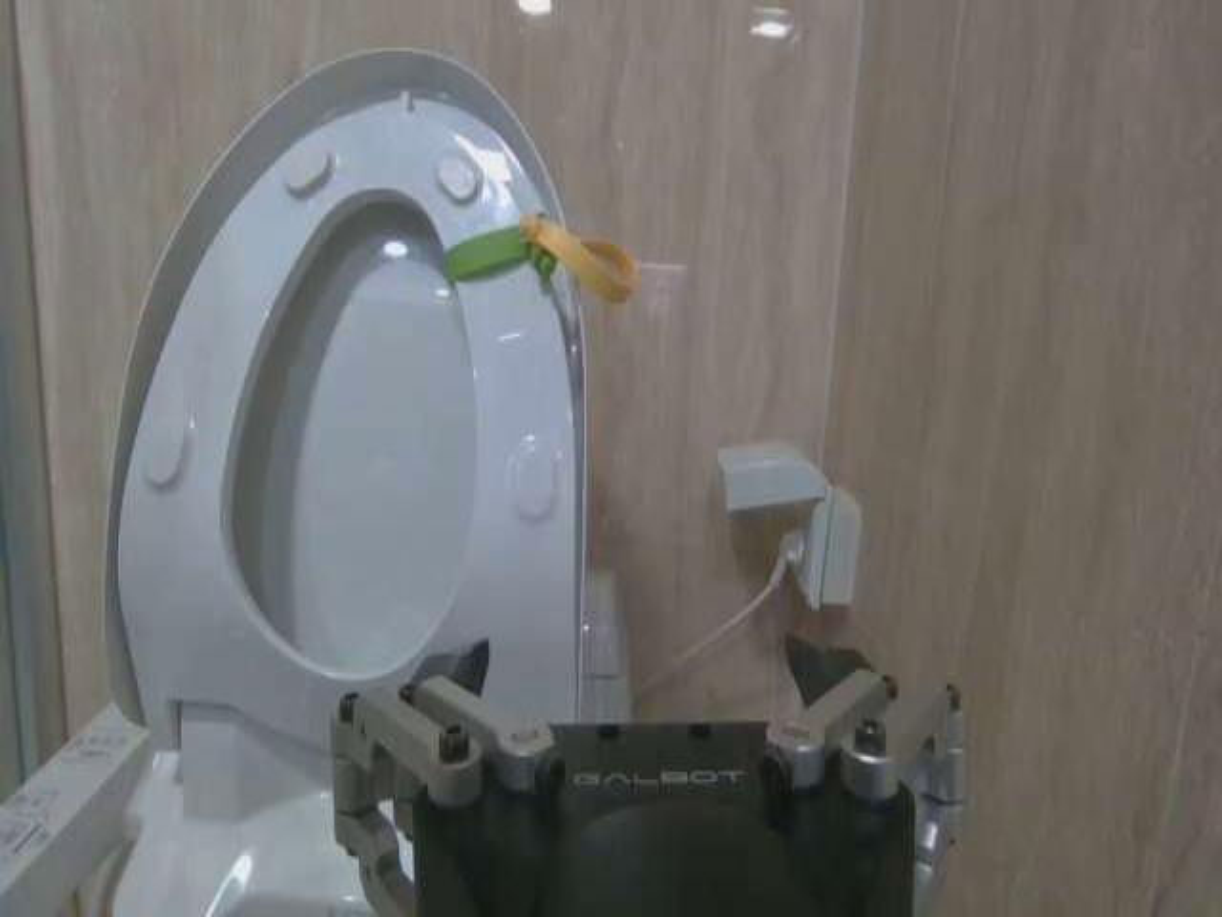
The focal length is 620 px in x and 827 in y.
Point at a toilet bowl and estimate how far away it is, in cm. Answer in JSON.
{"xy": [350, 497], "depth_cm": 55.4}
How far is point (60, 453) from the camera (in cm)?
85.7
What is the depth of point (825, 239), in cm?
79.2
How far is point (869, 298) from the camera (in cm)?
70.1
